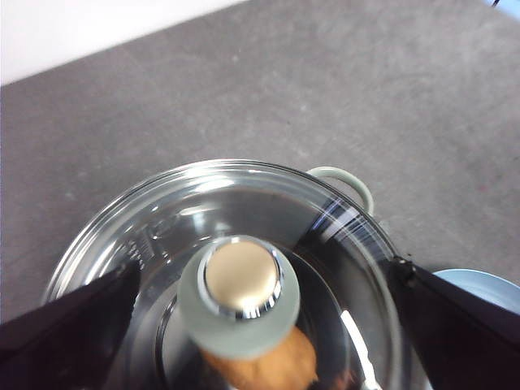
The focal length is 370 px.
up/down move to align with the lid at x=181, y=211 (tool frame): Down by 1.8 inches.
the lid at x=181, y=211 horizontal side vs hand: Left.
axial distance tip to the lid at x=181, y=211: 6.3 inches.
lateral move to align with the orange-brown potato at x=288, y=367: Right by 0.6 inches.
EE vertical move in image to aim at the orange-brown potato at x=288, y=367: Down.
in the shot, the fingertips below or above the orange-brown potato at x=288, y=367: Above.
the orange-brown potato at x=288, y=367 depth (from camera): 10.3 inches.
